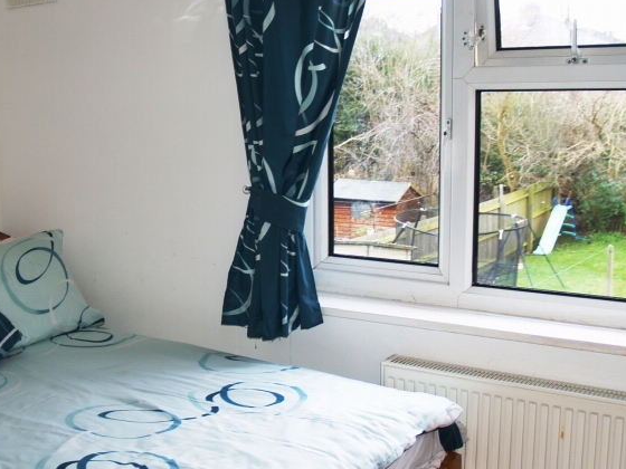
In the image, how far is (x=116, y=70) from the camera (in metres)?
3.40

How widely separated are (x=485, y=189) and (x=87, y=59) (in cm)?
163

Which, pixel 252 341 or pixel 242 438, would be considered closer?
pixel 242 438

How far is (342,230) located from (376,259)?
0.17 metres

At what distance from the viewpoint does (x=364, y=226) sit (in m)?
3.16

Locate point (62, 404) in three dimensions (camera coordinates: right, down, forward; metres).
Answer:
(-0.73, 0.50, 2.52)

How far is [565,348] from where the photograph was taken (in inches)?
106

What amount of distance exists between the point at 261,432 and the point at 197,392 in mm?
374

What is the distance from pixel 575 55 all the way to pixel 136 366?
1.66m

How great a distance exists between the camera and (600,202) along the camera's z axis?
279cm

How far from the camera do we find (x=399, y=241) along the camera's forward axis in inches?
122

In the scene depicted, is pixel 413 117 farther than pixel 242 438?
Yes

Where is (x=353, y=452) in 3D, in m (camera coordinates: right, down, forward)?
(0.10, 0.55, 2.22)

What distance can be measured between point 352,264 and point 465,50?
82 cm

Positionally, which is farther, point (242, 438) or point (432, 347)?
point (432, 347)

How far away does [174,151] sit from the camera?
3.31 meters

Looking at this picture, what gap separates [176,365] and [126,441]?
622 mm

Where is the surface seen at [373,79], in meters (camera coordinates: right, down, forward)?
(0.20, -0.52, 3.05)

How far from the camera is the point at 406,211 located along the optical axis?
3.08m

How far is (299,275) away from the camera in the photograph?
2.96 metres

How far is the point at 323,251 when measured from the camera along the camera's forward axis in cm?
322
